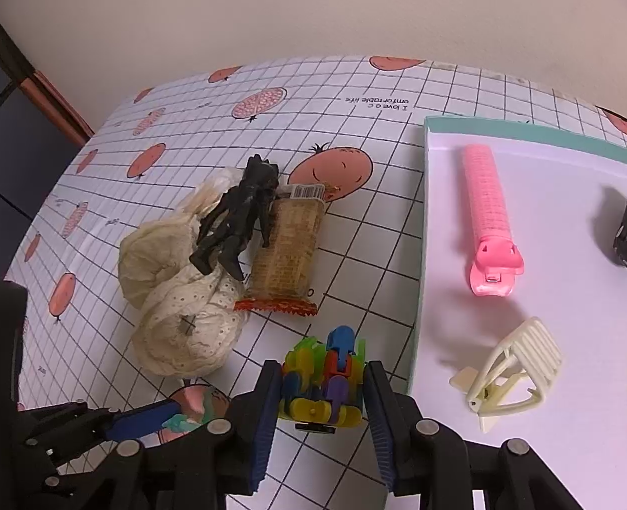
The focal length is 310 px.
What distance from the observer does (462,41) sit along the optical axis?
0.29 m

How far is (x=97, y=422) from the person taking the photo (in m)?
0.12

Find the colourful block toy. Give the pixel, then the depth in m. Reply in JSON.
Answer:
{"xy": [321, 377], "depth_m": 0.113}

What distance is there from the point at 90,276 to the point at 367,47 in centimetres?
46.5

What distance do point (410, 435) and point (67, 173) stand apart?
0.81 meters

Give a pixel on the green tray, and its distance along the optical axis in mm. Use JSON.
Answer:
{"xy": [447, 255], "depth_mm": 180}

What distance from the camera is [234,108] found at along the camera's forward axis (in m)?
0.36

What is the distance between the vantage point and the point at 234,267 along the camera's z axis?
0.18m

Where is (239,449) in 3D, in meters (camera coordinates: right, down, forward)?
(-0.021, 0.052, 0.070)

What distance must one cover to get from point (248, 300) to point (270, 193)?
75mm

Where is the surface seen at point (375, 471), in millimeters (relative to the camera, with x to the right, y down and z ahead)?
(33, 115, 133)

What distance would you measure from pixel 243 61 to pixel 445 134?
429 millimetres

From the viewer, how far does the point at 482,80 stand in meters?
0.26

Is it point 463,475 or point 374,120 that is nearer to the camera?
point 463,475

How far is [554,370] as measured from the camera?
9.2 cm

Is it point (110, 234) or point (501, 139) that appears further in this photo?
point (110, 234)

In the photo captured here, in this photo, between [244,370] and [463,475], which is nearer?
[463,475]

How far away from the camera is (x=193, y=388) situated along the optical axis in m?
0.19

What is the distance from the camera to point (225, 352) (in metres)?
0.18
